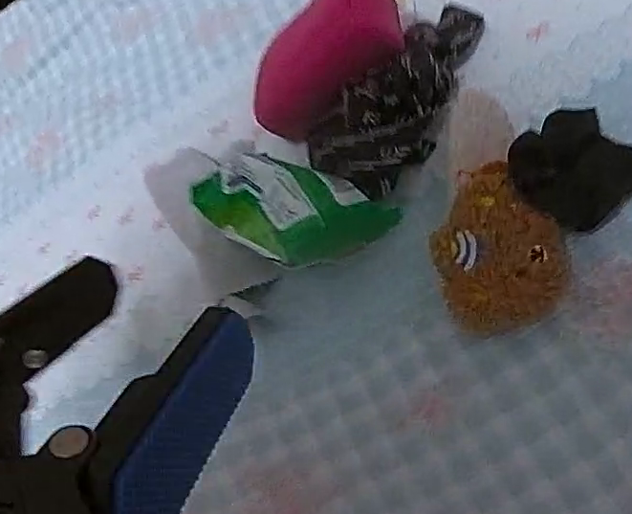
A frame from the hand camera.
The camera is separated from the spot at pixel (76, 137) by 42.1 centimetres.
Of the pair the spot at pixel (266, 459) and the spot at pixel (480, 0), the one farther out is the spot at pixel (480, 0).
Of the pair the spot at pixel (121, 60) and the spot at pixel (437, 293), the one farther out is the spot at pixel (121, 60).
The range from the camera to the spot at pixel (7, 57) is 52.3 centimetres.
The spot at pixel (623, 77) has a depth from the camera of 25.7 centimetres.
